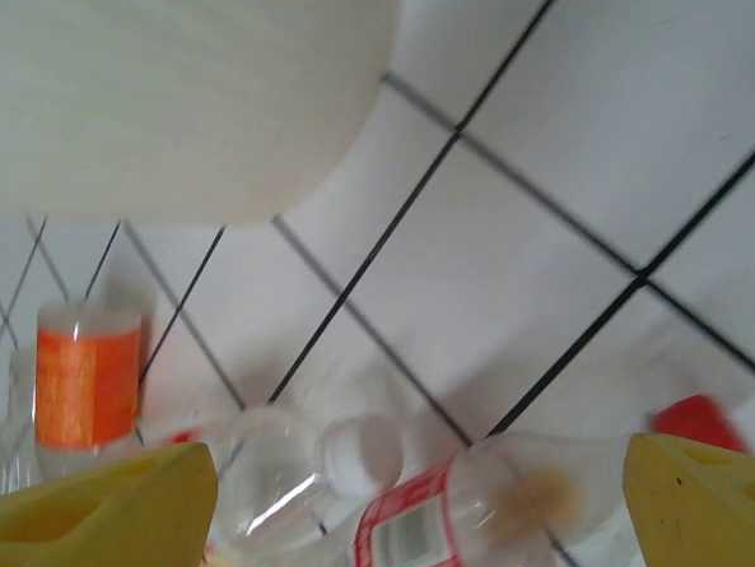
1. Viewing this photo the right way up, on which side of the red-labelled bottle near 432,523 does the red cap near 699,419 appear: right or left?
a: right b: left
a
2. Ranked by vertical place in the image, with rank 1 nearest the top edge, which of the red cap near 699,419 or the red-labelled bottle near 432,523 has the higher-numbered rank?
a: the red-labelled bottle b: the red cap
a
3. If a vertical line swept across the image from left to right, which would it hit last: the red-labelled bottle near 432,523 or the red cap near 699,419?
a: the red-labelled bottle b: the red cap
b
4. If a horizontal line swept up the image from its bottom edge, which would it touch first, the red-labelled bottle near 432,523 or the red cap near 699,419?
a: the red cap b: the red-labelled bottle
b
